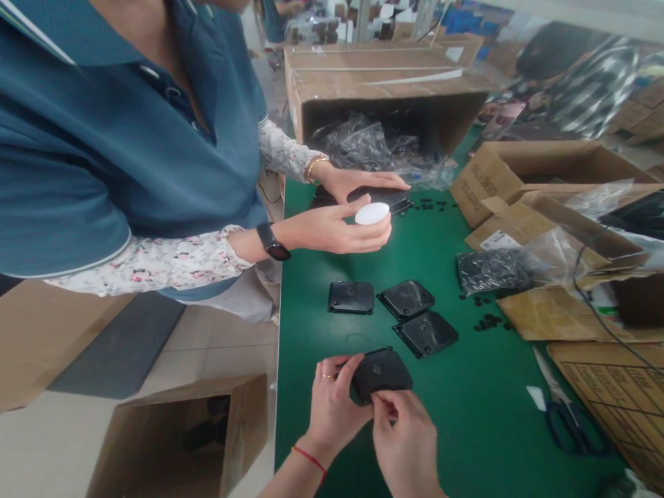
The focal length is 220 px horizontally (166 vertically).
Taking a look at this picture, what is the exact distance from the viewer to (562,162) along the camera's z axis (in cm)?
62.1

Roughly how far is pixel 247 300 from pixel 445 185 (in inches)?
32.32

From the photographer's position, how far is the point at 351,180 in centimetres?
37.9

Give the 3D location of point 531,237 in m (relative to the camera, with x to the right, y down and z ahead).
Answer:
(0.397, -0.031, 0.443)

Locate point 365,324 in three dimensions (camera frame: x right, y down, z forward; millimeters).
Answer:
(70, 207, 449)

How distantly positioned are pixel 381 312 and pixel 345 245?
29.6 centimetres

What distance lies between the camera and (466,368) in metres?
0.406

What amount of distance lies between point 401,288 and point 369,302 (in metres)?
0.078

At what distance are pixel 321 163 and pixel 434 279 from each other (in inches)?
16.43

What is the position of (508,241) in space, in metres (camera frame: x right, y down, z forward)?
(0.382, -0.020, 0.481)

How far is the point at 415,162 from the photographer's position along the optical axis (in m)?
0.786

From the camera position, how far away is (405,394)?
31.3 centimetres

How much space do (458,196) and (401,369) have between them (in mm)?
637

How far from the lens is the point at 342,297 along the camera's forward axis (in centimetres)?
44.9

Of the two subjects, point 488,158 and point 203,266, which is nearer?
point 203,266

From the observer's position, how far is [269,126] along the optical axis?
1.384 ft

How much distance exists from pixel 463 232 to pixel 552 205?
0.620ft

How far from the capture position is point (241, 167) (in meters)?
0.319

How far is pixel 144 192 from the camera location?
8.45 inches
